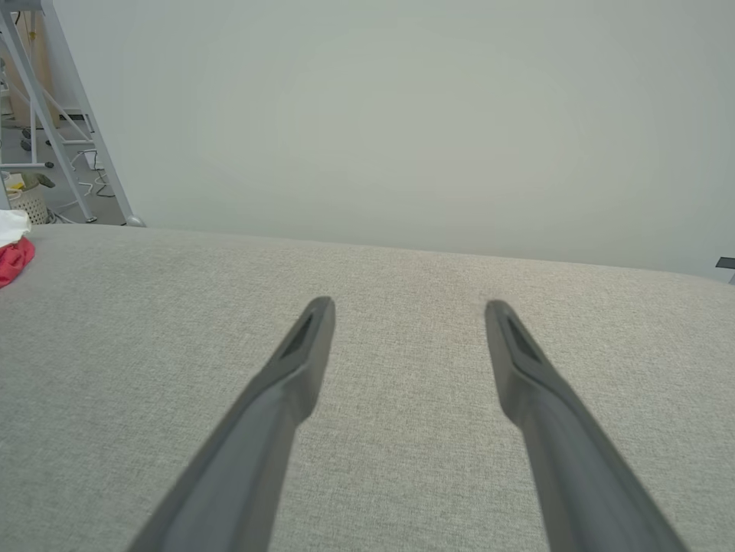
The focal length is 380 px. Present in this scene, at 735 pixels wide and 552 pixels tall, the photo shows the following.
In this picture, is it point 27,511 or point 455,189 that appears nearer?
point 27,511

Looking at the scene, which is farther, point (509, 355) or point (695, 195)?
point (695, 195)

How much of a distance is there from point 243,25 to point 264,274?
41.2 centimetres

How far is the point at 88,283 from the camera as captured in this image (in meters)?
0.408

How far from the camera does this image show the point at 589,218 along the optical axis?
0.588m

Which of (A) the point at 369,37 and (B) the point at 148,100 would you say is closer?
(A) the point at 369,37

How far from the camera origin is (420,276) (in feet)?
1.338

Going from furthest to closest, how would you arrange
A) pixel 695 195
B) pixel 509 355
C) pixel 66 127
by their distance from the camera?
1. pixel 66 127
2. pixel 695 195
3. pixel 509 355

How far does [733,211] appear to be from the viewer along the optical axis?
20.55 inches

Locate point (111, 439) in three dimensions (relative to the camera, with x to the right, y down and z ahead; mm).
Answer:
(-169, 108, 256)

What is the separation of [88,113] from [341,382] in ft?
2.561

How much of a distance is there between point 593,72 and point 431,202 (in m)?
0.296

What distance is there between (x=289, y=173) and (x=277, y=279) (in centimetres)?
34.4

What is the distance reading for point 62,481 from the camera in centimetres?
23.6

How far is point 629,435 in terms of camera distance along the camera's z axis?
0.238m

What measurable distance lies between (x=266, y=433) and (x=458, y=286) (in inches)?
13.41

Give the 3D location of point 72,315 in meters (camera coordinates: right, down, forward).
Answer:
(-0.274, 0.037, 0.364)

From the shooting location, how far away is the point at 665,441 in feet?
0.764

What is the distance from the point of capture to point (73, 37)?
0.655m

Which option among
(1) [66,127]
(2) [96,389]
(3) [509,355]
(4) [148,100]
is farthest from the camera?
(1) [66,127]

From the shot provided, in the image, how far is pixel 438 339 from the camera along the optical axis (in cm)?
31.8

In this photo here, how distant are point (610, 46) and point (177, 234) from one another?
0.629 m

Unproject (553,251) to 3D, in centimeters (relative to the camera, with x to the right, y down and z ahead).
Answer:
(32.6, -4.3, 63.6)
